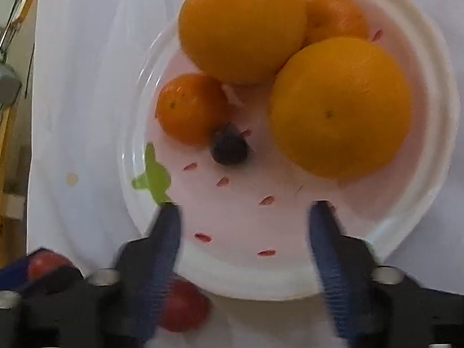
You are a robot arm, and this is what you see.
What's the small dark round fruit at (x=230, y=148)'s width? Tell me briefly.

Best guess: 2.0 cm.

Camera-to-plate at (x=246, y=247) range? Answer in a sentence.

The camera is 17.5 cm from the plate at (x=246, y=247).

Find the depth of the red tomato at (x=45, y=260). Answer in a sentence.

The red tomato at (x=45, y=260) sits about 16.1 cm away.

